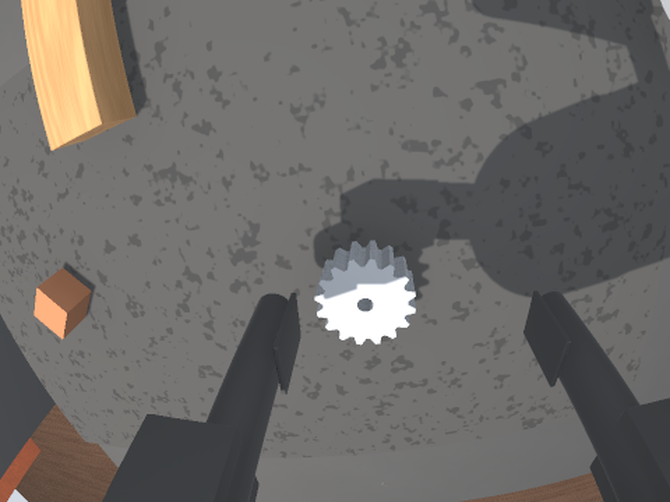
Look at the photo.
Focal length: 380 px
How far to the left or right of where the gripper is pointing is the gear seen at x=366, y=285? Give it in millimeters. Left: 18 millimeters
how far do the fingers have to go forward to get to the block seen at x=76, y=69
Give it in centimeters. Approximately 1.7 centimeters
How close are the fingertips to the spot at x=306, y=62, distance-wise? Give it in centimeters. Approximately 10.2 centimeters
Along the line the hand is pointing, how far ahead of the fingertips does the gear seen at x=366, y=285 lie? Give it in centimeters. Approximately 2.0 centimeters
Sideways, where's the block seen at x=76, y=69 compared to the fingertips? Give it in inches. Left: 5.1 inches
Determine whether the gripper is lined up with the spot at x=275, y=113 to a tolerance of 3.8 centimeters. No
